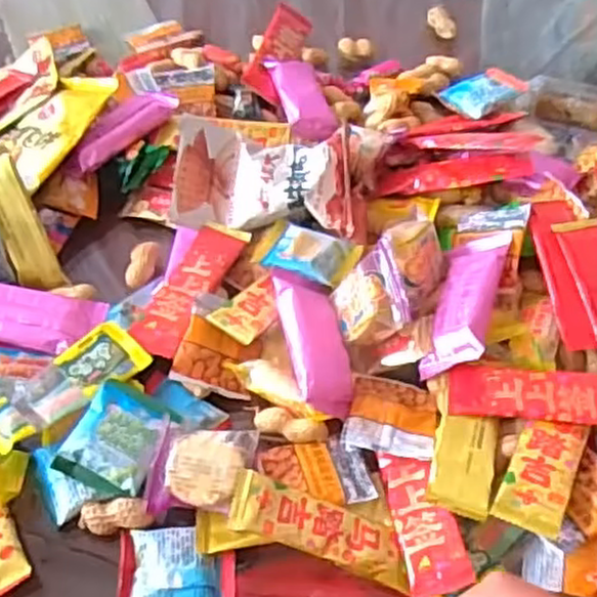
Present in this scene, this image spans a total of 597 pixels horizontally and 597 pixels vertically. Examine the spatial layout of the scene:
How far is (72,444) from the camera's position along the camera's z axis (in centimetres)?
40.0

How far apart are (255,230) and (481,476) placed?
0.713 feet

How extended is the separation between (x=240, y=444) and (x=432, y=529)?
0.360 ft

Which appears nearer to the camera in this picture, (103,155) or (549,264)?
(549,264)

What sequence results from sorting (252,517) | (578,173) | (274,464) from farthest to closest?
(578,173)
(274,464)
(252,517)

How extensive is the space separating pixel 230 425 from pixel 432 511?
125mm

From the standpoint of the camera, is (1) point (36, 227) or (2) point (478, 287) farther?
(1) point (36, 227)

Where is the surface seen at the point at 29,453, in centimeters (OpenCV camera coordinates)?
(-15.1, 8.7, 41.6)

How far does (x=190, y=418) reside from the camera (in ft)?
1.397

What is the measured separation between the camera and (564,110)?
58.3 cm

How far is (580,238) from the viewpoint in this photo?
44.9cm

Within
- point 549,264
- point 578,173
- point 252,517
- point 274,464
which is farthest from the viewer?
point 578,173

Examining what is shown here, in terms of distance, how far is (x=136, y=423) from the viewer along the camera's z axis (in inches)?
16.15

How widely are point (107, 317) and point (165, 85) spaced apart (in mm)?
222

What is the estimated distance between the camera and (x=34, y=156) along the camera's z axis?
522mm

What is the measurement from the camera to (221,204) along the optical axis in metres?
0.510

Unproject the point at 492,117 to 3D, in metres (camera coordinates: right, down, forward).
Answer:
(0.143, -0.133, 0.557)

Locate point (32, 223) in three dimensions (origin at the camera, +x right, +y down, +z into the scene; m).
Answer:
(-0.172, -0.048, 0.485)

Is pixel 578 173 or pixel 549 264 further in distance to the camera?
pixel 578 173

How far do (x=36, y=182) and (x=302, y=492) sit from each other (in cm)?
27.9

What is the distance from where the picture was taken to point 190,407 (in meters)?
0.432

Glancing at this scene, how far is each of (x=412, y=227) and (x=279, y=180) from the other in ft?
0.307

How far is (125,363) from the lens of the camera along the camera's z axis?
0.435m
